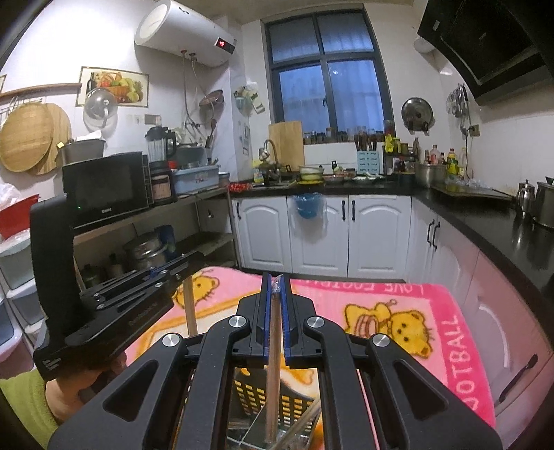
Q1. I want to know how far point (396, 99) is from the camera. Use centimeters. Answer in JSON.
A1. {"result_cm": 134.1}

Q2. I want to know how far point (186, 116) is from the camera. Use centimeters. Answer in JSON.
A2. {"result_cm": 148.0}

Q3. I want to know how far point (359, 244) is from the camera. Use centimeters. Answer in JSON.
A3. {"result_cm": 131.7}

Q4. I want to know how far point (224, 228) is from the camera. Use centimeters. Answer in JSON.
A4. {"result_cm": 164.4}

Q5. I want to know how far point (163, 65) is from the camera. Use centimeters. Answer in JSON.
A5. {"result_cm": 113.6}

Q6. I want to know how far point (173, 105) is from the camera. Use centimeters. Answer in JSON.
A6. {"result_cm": 134.0}

